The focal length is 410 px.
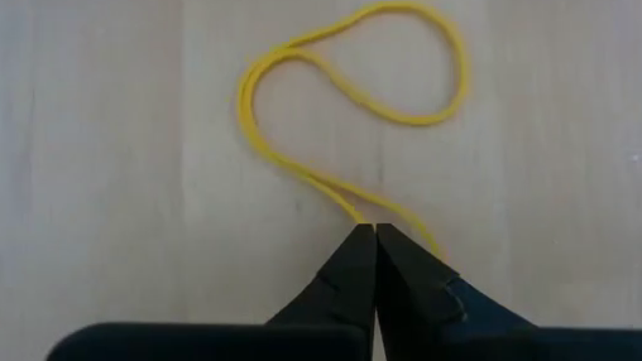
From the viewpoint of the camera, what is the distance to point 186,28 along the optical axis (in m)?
0.12

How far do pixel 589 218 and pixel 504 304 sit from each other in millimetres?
35

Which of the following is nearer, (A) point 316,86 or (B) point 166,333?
(B) point 166,333

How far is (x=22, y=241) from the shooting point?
122 mm

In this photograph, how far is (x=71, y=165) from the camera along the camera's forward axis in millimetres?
123

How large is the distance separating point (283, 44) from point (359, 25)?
0.02 metres

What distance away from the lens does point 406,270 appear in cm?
7.7

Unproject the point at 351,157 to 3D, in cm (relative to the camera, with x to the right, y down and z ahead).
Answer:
(0.9, -0.7, 11.9)

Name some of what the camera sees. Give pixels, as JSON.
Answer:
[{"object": "yellow rubber band", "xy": [355, 80]}]

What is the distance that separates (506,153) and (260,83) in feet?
0.24

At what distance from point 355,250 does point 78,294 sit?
85 millimetres

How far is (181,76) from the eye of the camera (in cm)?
12.4

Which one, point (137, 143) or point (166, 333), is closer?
point (166, 333)

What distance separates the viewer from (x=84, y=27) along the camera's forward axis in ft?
0.42

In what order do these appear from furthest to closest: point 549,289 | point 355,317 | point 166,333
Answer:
point 549,289 → point 355,317 → point 166,333

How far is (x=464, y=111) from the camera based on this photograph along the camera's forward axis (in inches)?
4.66

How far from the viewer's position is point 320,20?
0.404 feet

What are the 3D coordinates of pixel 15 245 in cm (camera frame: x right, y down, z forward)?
(-8.9, 1.9, 12.2)
